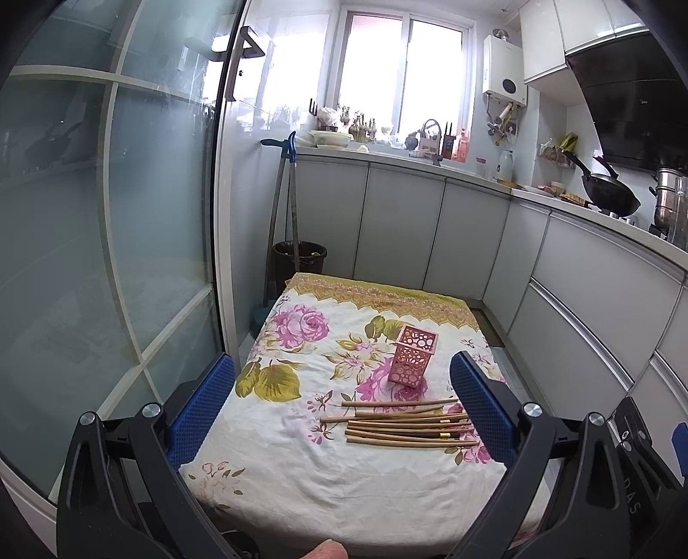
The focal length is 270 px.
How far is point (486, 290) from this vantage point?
1428mm

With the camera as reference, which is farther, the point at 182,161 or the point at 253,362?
the point at 253,362

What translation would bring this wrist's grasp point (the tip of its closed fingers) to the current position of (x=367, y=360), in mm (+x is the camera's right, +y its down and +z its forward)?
(52, 141, 437)

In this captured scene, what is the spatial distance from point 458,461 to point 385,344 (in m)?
0.342

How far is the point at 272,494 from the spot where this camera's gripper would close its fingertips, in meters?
0.300

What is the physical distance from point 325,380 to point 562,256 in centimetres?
97.1

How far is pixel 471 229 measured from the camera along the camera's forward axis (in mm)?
1301

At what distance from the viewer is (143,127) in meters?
0.218

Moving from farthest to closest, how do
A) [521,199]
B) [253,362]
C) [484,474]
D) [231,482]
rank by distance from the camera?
[521,199] > [253,362] > [484,474] > [231,482]

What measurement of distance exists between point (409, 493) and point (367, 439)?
119 mm

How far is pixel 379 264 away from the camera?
1.437 m

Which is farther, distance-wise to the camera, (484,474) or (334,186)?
(334,186)

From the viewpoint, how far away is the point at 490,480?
0.948ft

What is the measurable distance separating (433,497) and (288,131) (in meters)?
1.393

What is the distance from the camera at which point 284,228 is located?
1.385 meters

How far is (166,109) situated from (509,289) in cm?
145.3

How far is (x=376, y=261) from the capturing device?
4.695 feet

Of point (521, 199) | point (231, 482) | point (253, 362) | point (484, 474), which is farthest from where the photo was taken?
point (521, 199)

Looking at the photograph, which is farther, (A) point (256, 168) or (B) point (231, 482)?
(A) point (256, 168)

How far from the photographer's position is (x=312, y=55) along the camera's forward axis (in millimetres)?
1186

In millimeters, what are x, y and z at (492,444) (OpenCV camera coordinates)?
(52, 57, 69)

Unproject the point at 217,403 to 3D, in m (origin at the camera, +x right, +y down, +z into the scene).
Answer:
(-0.050, 0.049, 0.089)

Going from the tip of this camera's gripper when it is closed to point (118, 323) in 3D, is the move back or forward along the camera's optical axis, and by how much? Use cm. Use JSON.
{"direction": "forward", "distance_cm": 10.3}

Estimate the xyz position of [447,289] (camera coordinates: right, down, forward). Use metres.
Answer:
(0.600, 0.047, 1.462)

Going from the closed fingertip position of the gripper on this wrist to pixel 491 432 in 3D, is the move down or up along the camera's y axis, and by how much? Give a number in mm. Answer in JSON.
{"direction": "down", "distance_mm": 18}

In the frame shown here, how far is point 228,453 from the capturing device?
1.000 ft

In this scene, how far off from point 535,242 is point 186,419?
130.1 cm
